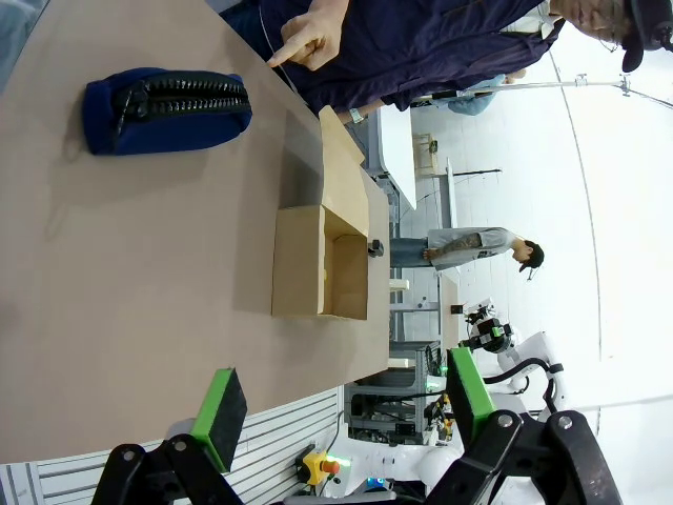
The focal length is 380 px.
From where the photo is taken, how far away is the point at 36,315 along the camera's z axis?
256 millimetres

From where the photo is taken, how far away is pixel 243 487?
69.0 centimetres

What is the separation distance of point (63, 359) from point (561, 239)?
4446 millimetres

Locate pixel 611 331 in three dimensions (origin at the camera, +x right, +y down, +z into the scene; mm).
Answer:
(2961, 794, 3316)

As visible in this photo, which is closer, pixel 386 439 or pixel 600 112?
pixel 386 439

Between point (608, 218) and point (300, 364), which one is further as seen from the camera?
point (608, 218)

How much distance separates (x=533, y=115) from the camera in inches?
160.41

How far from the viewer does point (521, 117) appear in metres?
4.147

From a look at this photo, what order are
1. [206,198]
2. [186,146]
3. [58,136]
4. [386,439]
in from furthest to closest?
1. [386,439]
2. [206,198]
3. [186,146]
4. [58,136]

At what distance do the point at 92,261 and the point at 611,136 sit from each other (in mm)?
5039

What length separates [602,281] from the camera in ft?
11.381

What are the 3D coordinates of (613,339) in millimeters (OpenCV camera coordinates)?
(2977, 871, 3283)

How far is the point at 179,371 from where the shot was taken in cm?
41.8

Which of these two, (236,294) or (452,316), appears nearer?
(236,294)

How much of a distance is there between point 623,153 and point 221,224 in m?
4.801

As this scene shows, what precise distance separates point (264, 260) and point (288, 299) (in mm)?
74

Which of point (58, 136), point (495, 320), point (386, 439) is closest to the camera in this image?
point (58, 136)

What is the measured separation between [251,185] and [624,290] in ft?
14.099

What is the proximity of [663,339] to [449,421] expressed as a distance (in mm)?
2695

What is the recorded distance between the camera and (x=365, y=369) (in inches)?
40.02

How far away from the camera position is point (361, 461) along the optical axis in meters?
0.979

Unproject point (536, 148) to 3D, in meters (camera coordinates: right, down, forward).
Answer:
(2.388, -1.310, 4.006)

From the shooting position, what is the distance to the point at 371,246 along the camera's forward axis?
104.9 cm
